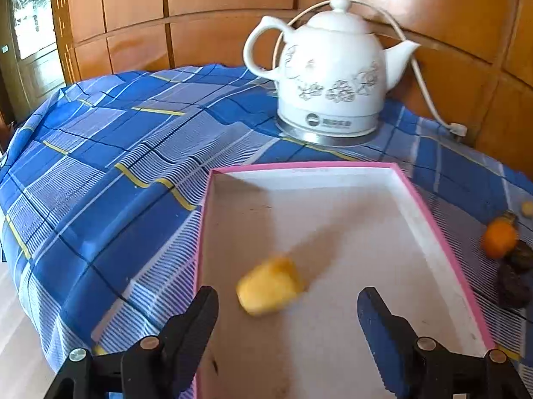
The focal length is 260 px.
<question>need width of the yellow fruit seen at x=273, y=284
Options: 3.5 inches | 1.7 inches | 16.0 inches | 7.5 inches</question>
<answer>1.7 inches</answer>
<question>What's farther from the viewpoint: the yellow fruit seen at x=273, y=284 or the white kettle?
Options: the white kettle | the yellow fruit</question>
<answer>the white kettle</answer>
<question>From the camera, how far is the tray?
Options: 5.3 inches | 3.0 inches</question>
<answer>5.3 inches</answer>
